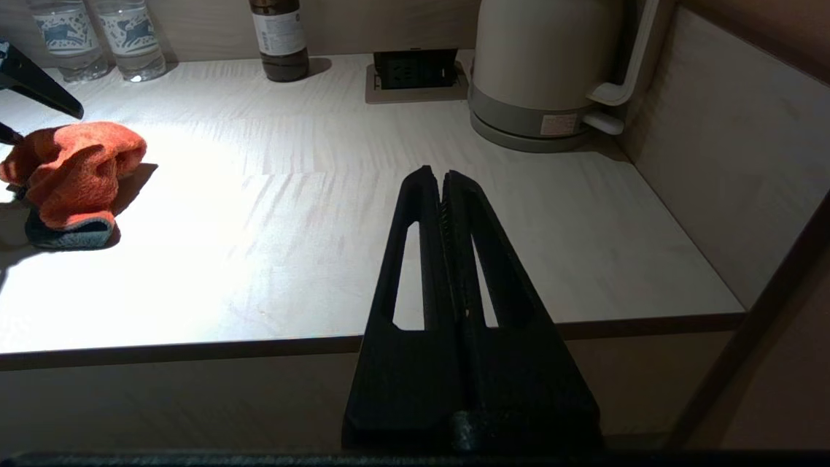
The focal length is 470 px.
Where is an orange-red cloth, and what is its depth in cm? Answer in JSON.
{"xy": [72, 159], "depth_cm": 40.4}
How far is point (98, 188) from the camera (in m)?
0.413
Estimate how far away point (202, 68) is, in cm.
70.8
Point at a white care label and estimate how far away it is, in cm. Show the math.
Location: (279, 31)
Opposite edges: (257, 36), (302, 28)
Size in pixels = sqrt((302 - 257)^2 + (36 - 28)^2) = 46 px
Physical size: about 6.0 cm
Depth = focal length * physical size / size in pixels = 470 * 6.0 / 46 = 61.3 cm
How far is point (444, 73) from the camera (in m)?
0.633
